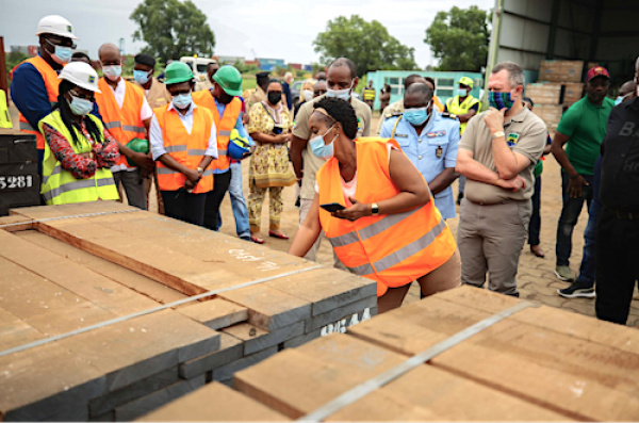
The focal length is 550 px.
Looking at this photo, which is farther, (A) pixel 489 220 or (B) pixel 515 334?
(A) pixel 489 220

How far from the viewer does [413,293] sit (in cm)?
523

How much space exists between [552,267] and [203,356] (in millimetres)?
5219

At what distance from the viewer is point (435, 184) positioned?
170 inches

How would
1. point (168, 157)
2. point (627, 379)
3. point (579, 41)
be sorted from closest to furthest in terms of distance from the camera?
point (627, 379)
point (168, 157)
point (579, 41)

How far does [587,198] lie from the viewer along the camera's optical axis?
214 inches

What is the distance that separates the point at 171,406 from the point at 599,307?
123 inches

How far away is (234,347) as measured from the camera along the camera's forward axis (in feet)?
5.93

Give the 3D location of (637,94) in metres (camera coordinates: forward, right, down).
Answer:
(3.25, 1.87, -0.69)

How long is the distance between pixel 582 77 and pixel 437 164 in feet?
60.4

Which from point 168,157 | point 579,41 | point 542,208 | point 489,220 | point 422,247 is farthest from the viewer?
point 579,41

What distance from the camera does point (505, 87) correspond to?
3713mm

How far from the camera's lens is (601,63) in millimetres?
21781

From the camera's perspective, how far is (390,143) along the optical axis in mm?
2895

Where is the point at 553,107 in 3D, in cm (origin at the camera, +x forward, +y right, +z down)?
(1786, 755, -337)

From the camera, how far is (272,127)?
6727mm

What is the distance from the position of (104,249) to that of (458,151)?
250 cm

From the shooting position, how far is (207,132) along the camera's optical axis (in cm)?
483

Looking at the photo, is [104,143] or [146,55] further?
[146,55]

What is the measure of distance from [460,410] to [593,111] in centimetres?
477

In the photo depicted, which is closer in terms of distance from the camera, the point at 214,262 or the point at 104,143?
the point at 214,262

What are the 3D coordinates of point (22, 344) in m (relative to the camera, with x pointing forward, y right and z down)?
(1.64, -0.88, 0.39)

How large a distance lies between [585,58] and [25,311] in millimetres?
23899
